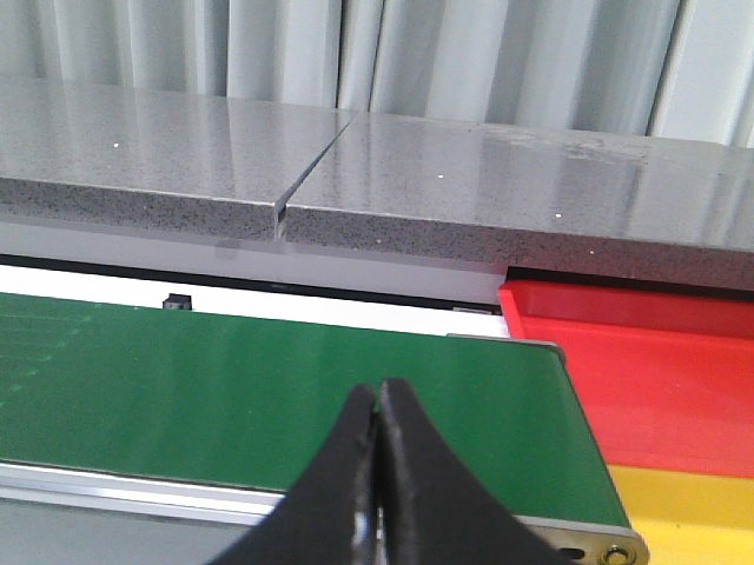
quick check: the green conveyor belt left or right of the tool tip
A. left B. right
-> A
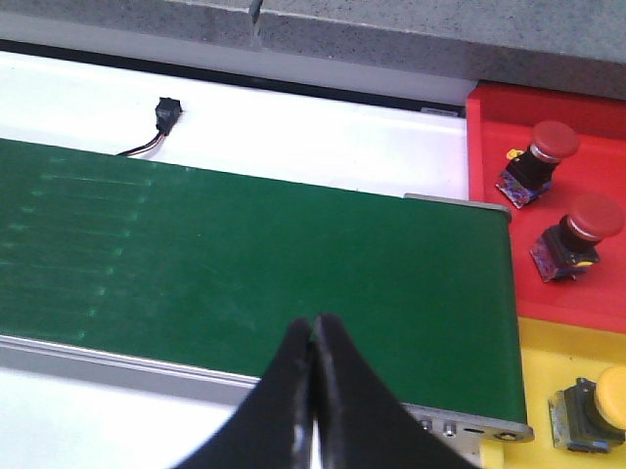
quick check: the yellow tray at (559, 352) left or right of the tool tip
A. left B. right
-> B
